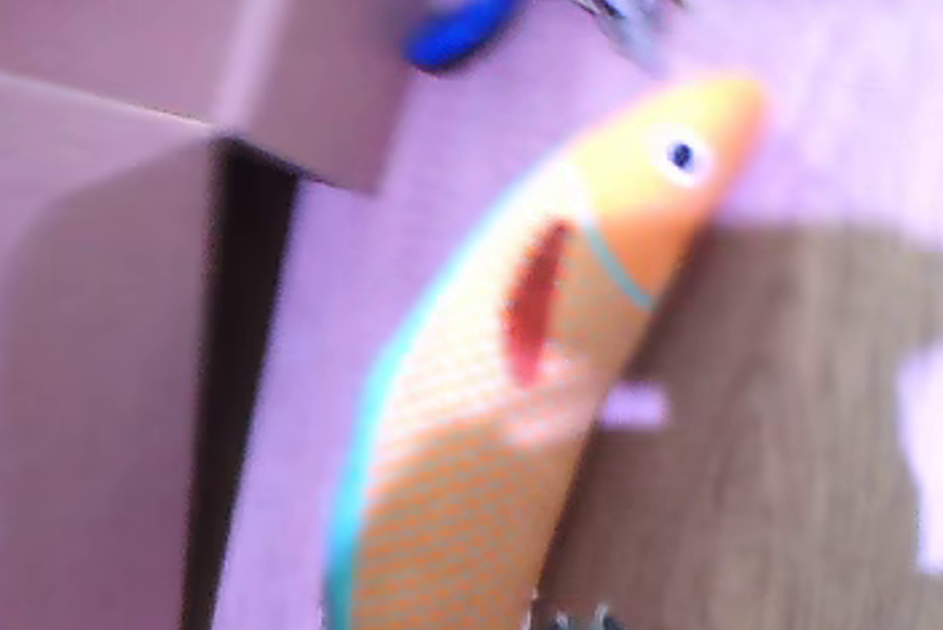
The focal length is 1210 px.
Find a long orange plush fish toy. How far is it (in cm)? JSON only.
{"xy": [483, 395], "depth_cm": 26.5}
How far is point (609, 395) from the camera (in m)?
0.285
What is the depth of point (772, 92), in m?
0.298
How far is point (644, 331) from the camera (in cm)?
30.5
